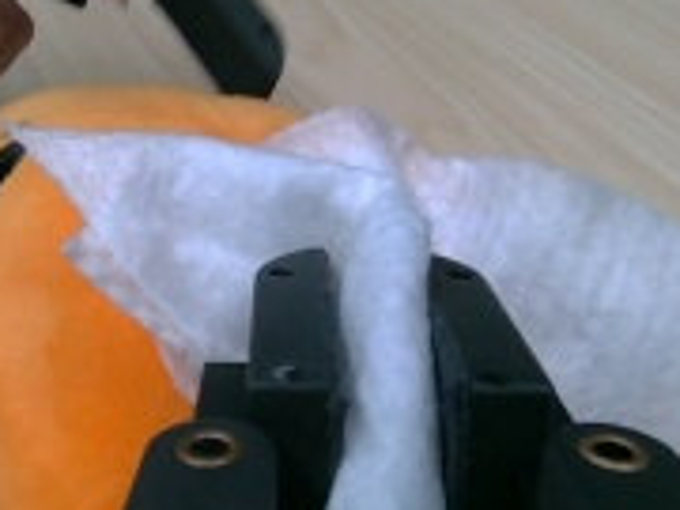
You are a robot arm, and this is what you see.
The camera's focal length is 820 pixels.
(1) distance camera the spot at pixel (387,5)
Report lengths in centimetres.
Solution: 33.9
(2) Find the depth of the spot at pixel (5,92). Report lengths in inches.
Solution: 12.9
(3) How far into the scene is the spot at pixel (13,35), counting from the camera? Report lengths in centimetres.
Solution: 22.7
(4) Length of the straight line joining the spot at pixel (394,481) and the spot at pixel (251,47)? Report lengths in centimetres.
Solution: 11.5
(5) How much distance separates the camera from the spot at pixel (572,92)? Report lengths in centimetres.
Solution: 28.6
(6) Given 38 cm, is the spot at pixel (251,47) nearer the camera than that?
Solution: yep
